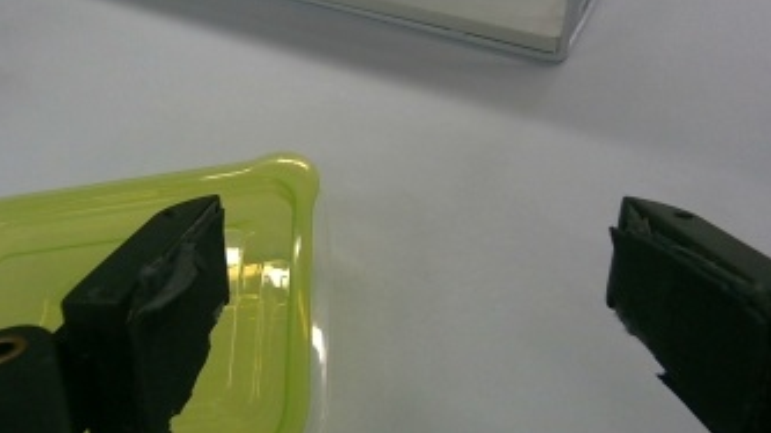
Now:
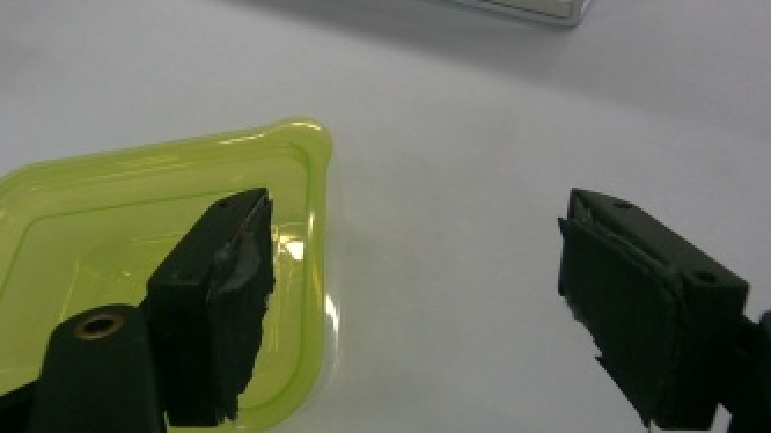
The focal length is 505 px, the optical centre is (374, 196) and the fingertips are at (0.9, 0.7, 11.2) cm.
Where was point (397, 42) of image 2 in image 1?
[383, 75]
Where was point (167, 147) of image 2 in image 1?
[147, 181]
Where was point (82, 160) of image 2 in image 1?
[54, 195]
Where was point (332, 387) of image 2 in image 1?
out of view
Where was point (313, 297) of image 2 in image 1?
[299, 335]
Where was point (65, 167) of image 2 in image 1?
[37, 202]
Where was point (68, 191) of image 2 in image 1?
[38, 227]
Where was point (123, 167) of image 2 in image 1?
[100, 202]
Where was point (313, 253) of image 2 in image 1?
[299, 288]
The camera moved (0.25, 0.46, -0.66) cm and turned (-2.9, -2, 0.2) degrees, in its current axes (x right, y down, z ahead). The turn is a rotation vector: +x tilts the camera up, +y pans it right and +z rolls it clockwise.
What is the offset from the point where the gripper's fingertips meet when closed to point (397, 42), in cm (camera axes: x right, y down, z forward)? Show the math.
Match in image 1: (383, 75)
Lens distortion: small
Corrected for the turn = (383, 75) rotated by (2.9, 2, -0.2) degrees = (400, 47)
Disparity in y = 47 − 42 = 5 px, too small to triangulate
Depth ≈ 28.2 cm
Right of the camera = (x − centre x) × depth ÷ focal length = (397 − 374) × 28.2 ÷ 505 = 1.3 cm
Down from the camera = (y − centre y) × depth ÷ focal length = (42 − 196) × 28.2 ÷ 505 = -8.6 cm
From the fingertips = (right, down, depth) − fingertips = (1.3, -8.6, 28.2) − (0.9, 0.7, 11.2) = (0.4, -9.3, 17.0) cm
Between the fingers? no
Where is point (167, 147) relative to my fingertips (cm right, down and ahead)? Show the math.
Match in image 1: (147, 181)
Lens distortion: small
Corrected for the turn = (147, 181) rotated by (2.9, 2, -0.2) degrees = (167, 157)
Disparity in y = 157 − 147 = 10 px
Pixels from centre = 157 − 196 = -39 px
Depth = (focal length × move down − pixels from centre × move ahead) ÷ disparity = (505 × 0.46 − (-39) × (-0.66)) ÷ 10 = (232.3 − 25.74) ÷ 10 = 206.56 ÷ 10 = 20.7 cm
Right of the camera = (x − centre x) × depth ÷ focal length = (167 − 374) × 20.7 ÷ 505 = -8.5 cm
Down from the camera = (y − centre y) × depth ÷ focal length = (147 − 196) × 20.7 ÷ 505 = -2.0 cm
From the fingertips = (right, down, depth) − fingertips = (-8.5, -2.0, 20.7) − (0.9, 0.7, 11.2) = (-9.4, -2.7, 9.5) cm
Between the fingers? no
